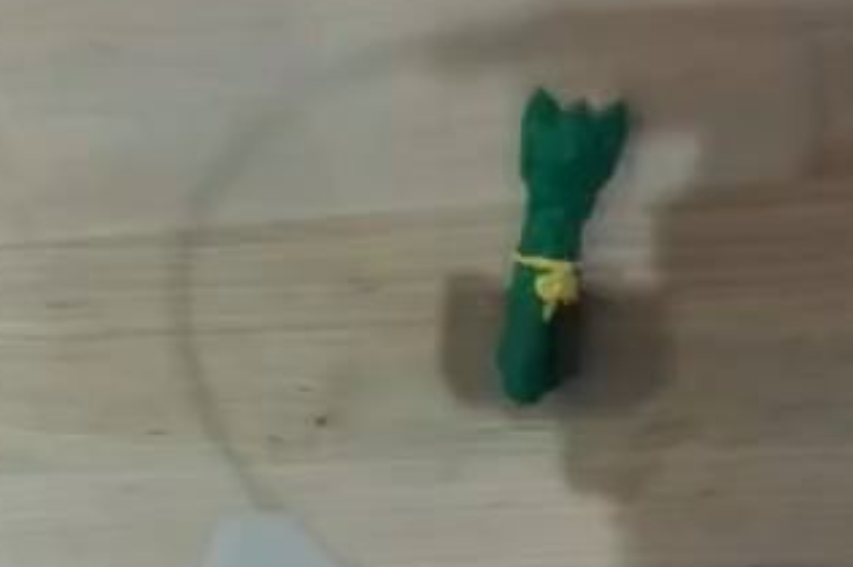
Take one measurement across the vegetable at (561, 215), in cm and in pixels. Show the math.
Real span: about 9.9 cm
Edge pixels: (531, 402), (580, 101)
Span in pixels = sqrt((580 - 531)^2 + (402 - 101)^2) = 305 px
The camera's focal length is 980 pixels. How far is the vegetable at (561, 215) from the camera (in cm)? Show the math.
Depth = focal length * real span / span in pixels = 980 * 9.9 / 305 = 31.8 cm
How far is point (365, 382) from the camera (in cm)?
36.4
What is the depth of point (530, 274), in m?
0.322
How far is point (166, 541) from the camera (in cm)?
39.4
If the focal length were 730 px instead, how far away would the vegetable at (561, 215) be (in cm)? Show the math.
Depth = focal length * real span / span in pixels = 730 * 9.9 / 305 = 23.7 cm
